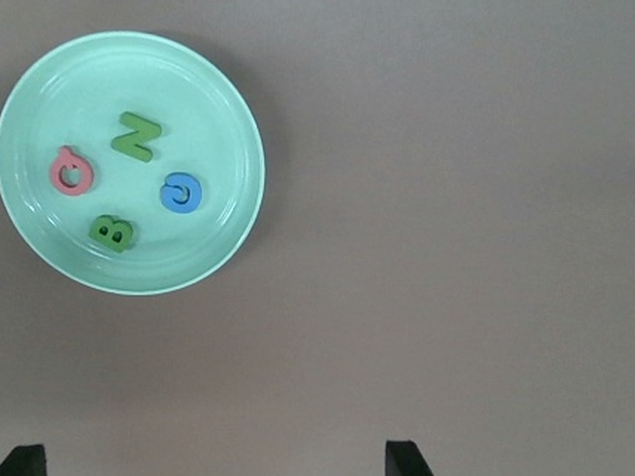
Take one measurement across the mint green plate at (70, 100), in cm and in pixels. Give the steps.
Physical size ~ 19.8 cm
Edges: (130, 33), (130, 294)
Size in pixels = 294 - 33 = 261 px
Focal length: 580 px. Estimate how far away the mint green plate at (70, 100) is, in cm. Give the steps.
Depth = focal length * physical size / size in pixels = 580 * 19.8 / 261 = 44.0 cm
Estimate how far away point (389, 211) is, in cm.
46.5
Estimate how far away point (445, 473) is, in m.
0.558
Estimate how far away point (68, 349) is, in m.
0.502
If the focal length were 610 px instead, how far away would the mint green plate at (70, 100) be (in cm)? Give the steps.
Depth = focal length * physical size / size in pixels = 610 * 19.8 / 261 = 46.3 cm
